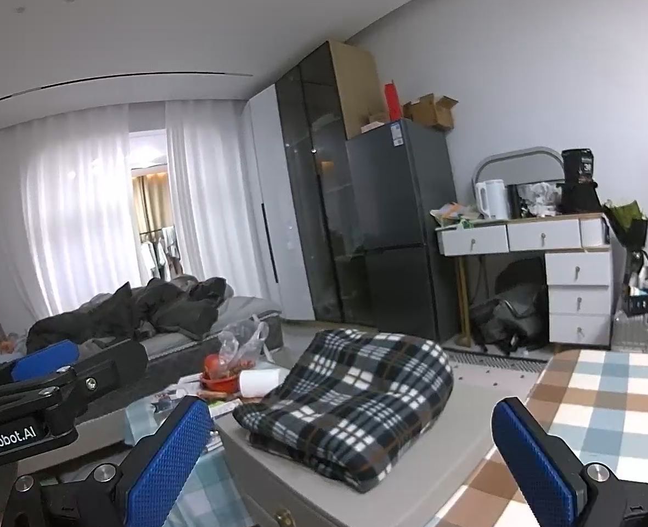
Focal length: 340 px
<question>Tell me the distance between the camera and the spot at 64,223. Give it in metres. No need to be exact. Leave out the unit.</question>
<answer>2.6</answer>
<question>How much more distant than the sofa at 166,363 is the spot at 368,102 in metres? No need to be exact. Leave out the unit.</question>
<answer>1.2</answer>
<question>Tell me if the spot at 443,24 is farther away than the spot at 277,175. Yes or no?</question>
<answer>no</answer>
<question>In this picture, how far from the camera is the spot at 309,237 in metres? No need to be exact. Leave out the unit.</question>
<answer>3.1</answer>
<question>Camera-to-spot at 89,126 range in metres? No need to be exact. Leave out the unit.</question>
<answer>2.7</answer>
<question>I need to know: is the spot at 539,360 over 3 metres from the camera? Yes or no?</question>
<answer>no</answer>
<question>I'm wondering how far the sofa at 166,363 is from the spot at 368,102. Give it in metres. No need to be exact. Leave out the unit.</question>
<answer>2.4</answer>
